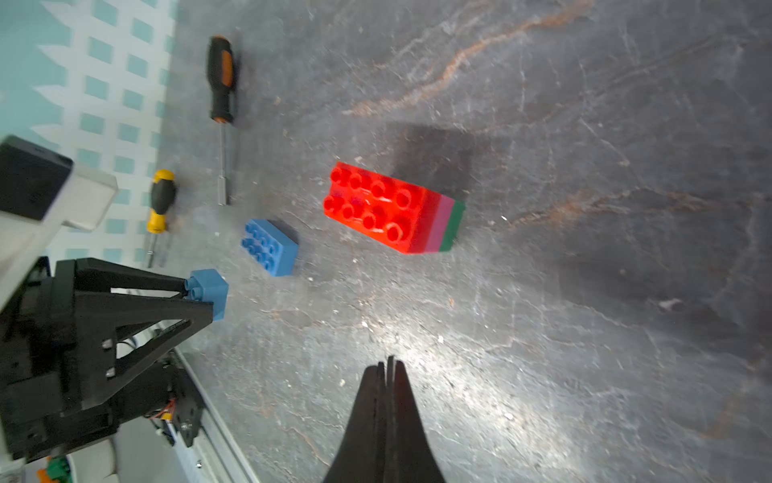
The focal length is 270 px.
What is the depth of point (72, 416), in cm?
31.0
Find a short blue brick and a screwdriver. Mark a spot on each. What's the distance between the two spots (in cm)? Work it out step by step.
Short blue brick: at (269, 245), depth ≈ 26.4 cm
Screwdriver: at (221, 54), depth ≈ 33.2 cm
Offset in the image plane ≈ 23.4 cm
Depth offset = 33.2 − 26.4 = 6.8 cm
Straight-line distance = √(offset in the image plane² + depth offset²) = √(23.4² + 6.8²) = 24.4 cm
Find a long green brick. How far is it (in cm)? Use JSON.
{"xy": [459, 207], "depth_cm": 16.8}
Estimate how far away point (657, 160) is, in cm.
12.4
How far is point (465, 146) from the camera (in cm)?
17.6
